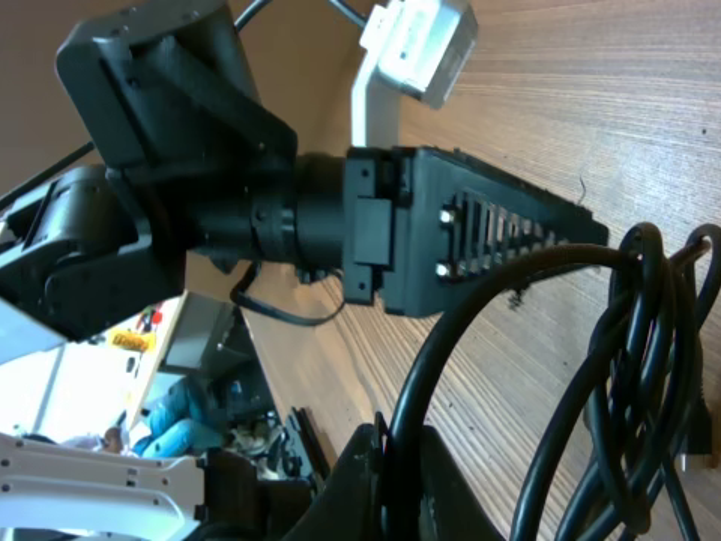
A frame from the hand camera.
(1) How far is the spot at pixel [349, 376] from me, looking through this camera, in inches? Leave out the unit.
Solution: 23.6
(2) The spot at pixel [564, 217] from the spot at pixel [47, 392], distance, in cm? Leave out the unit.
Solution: 281.1
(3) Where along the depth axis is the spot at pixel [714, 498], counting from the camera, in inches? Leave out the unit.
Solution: 9.8
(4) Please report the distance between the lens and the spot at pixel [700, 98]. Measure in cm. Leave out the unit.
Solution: 31.0
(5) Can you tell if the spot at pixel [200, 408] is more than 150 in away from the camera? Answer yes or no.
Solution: No.
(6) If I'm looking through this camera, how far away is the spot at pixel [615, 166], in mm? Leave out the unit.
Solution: 354
